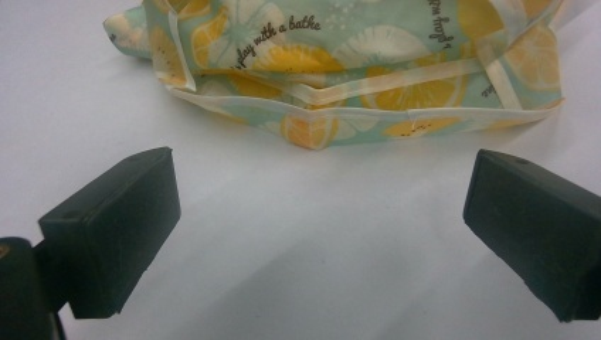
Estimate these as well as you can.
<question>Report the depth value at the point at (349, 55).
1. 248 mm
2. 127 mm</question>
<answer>2</answer>
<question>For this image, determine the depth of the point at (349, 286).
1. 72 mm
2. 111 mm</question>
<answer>2</answer>
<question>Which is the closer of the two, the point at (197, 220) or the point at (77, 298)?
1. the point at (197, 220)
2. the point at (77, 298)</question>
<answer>2</answer>
